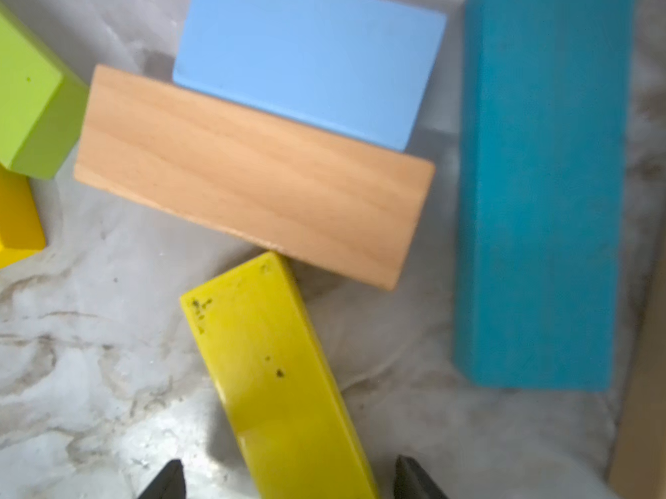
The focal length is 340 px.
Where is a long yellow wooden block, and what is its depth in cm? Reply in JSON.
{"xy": [246, 315], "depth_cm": 8.4}
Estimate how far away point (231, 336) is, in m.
0.085
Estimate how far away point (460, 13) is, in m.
0.085
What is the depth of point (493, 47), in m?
0.072
